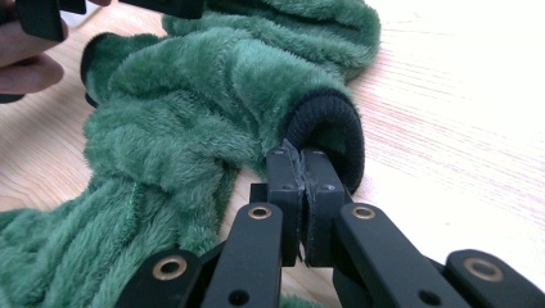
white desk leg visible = no
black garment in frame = no
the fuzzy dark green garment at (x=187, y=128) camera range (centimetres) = 13
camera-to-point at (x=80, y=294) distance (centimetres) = 11
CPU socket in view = no
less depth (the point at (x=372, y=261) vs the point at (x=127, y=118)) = point at (x=372, y=261)
